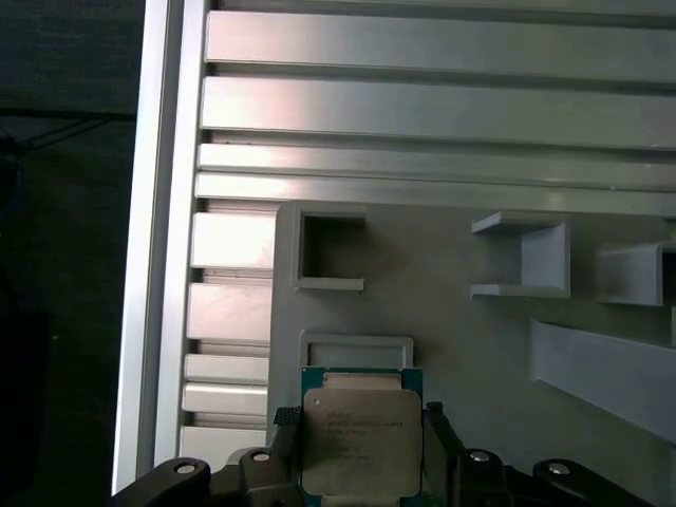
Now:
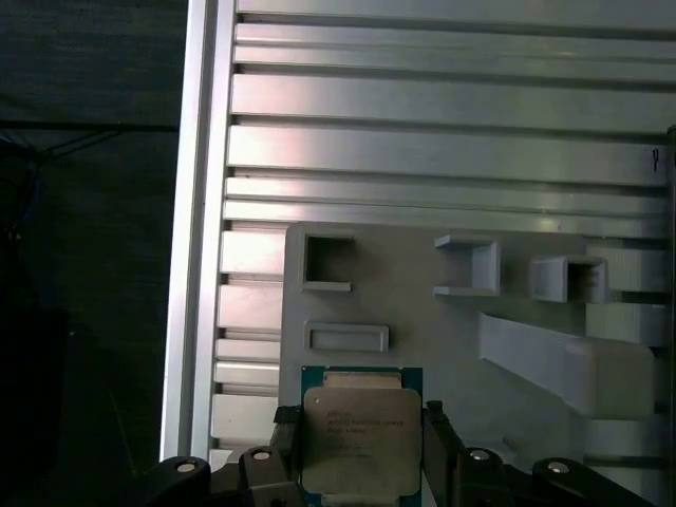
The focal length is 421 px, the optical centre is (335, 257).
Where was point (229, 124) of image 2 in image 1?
[204, 74]
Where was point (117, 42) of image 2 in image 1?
[104, 28]
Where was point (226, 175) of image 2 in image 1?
[200, 141]
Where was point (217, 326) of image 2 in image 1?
[186, 337]
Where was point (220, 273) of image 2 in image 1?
[191, 267]
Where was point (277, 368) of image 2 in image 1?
[262, 390]
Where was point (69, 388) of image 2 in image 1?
[51, 395]
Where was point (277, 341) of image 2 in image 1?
[264, 357]
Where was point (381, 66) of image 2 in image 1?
[400, 0]
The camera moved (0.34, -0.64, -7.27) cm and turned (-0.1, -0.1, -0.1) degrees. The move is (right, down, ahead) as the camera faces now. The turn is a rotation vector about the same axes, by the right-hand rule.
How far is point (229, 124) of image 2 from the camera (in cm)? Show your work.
Same point in image 1: (204, 74)
Lens distortion: small
Corrected for the turn = (204, 74) rotated by (0.1, 0.1, 0.1) degrees = (205, 73)
Shift in y = 73 − 124 = -51 px
Pixels from centre = 73 − 257 = -184 px
Depth = (focal length × move down − pixels from centre × move ahead) ÷ shift = (421 × (-0.64) − (-184) × (-7.27)) ÷ (-51) = (-269.44 − 1337.68) ÷ (-51) = -1607.12 ÷ (-51) = 31.5 cm
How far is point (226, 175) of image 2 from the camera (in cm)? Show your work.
Same point in image 1: (200, 141)
Lens distortion: small
Corrected for the turn = (200, 141) rotated by (0.1, 0.1, 0.1) degrees = (201, 140)
Shift in y = 140 − 175 = -35 px
Pixels from centre = 140 − 257 = -117 px
Depth = (focal length × move down − pixels from centre × move ahead) ÷ shift = (421 × (-0.64) − (-117) × (-7.27)) ÷ (-35) = (-269.44 − 850.59) ÷ (-35) = -1120.03 ÷ (-35) = 32.0 cm
